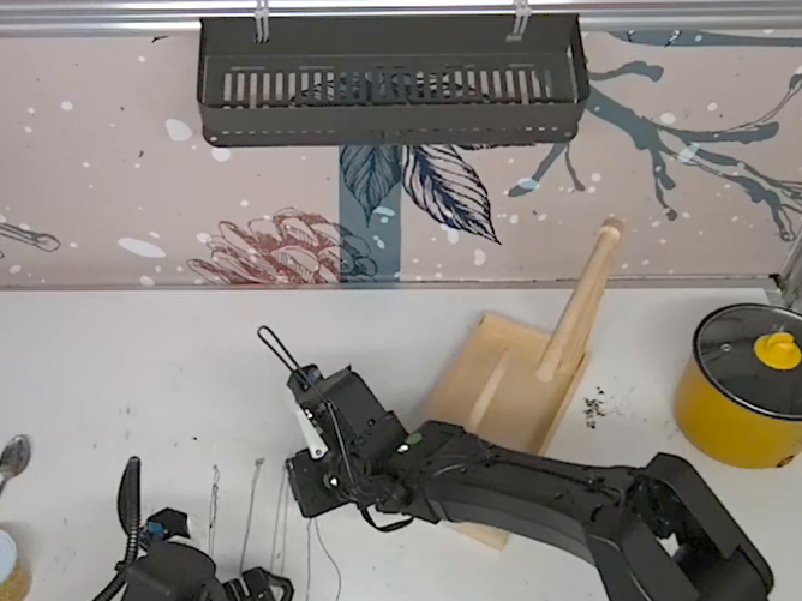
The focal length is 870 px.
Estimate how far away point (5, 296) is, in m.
1.249
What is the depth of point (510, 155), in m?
1.128
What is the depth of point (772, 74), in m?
1.029
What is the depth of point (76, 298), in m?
1.237
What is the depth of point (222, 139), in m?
0.928
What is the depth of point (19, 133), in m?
1.086
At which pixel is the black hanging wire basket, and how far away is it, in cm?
(340, 79), 106.9 cm
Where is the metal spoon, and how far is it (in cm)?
(15, 455), 103.6 cm
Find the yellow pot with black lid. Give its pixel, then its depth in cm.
(761, 380), 97.1 cm
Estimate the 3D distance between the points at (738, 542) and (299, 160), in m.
0.736
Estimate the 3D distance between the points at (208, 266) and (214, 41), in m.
0.378
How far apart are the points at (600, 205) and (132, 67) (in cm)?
63.2
